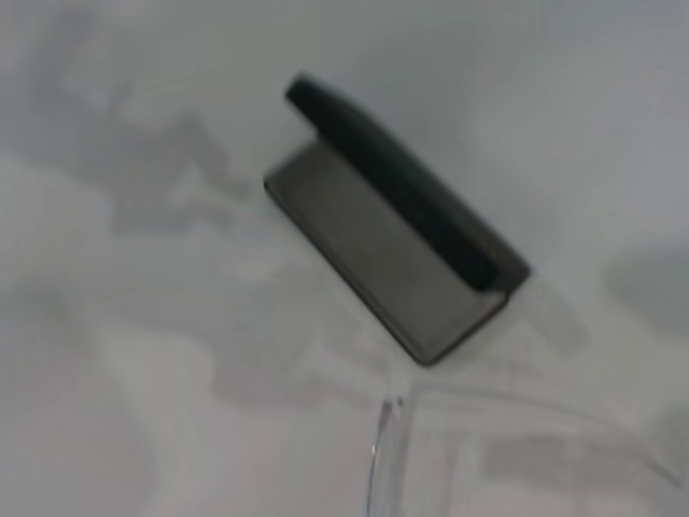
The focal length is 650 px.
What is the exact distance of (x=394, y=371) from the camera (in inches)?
14.97

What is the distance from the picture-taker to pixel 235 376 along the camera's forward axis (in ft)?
1.313

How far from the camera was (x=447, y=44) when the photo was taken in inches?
17.99

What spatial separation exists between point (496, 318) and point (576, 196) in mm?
90

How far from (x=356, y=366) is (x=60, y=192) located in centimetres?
26.6

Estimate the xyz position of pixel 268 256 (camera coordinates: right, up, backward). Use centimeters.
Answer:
(-5.5, 0.2, -42.7)

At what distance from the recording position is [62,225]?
18.67 inches

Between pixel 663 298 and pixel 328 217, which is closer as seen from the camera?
pixel 663 298

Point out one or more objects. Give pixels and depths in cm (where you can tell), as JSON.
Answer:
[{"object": "glasses", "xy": [393, 453]}, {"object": "open case", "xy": [393, 260], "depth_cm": 40.1}]

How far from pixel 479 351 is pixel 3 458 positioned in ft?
0.985

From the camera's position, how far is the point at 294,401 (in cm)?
38.6

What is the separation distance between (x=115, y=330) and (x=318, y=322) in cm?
13.7

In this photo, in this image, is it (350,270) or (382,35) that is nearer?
(350,270)

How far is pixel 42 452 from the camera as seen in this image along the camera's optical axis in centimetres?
40.6

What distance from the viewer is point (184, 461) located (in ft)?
1.265

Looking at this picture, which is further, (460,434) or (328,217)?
(328,217)

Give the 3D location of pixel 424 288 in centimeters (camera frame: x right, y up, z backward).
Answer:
(4.4, -1.7, -39.0)

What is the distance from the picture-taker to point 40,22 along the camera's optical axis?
1.864 ft
